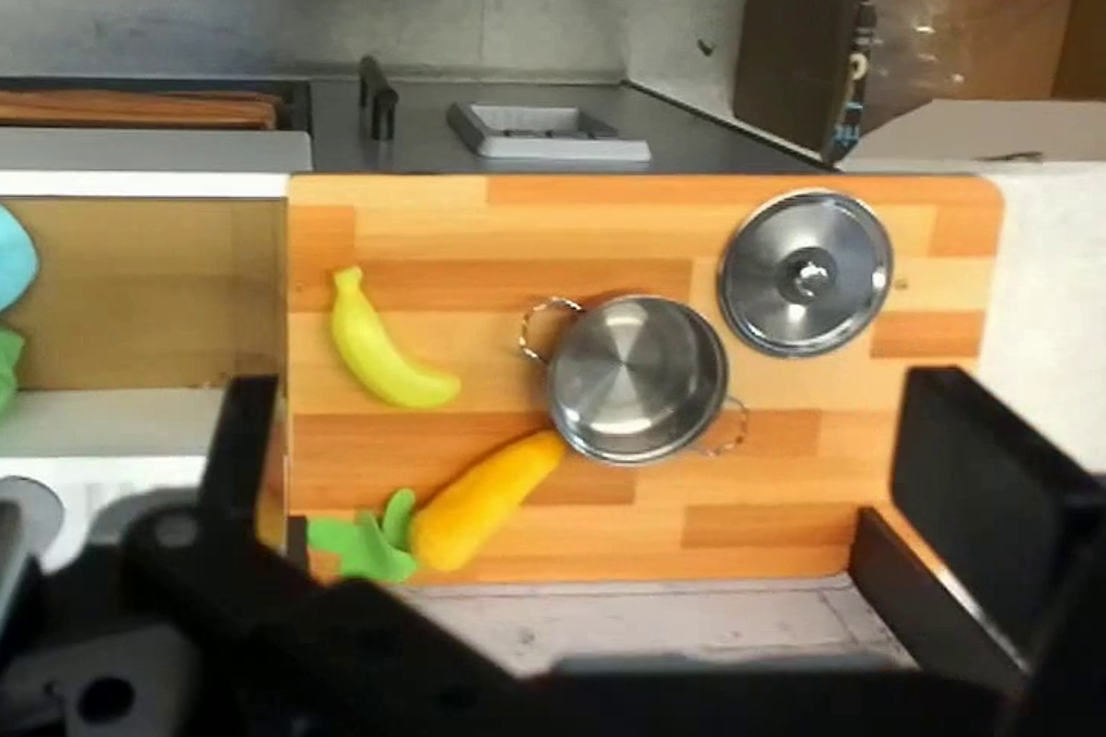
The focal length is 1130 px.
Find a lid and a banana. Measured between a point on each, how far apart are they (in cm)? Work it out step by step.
Lid: pixel (772, 262), depth ~ 62.2 cm
Banana: pixel (380, 348), depth ~ 59.9 cm
Offset across the image ~ 22.1 cm
Depth offset = 62.2 - 59.9 = 2.3 cm
Total distance = sqrt(offset across the image**2 + depth offset**2) = sqrt(22.1**2 + 2.3**2) = 22.2 cm
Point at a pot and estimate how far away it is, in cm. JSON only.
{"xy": [639, 379], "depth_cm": 63.6}
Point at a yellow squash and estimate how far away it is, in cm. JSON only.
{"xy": [488, 500], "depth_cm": 63.1}
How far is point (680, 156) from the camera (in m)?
0.69
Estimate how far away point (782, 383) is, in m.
0.65
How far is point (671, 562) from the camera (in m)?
0.68
